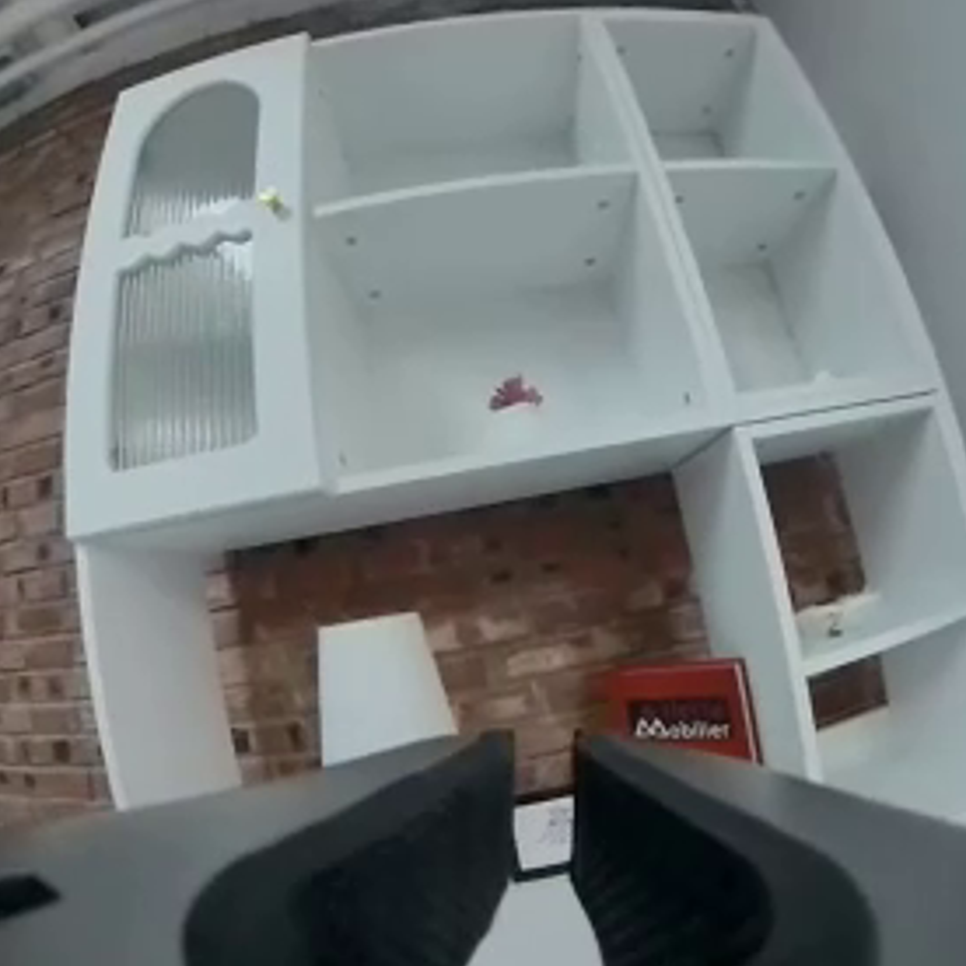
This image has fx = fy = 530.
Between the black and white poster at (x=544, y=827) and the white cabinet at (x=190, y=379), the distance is 27.2 in.
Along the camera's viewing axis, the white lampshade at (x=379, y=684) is 19.9 in out.
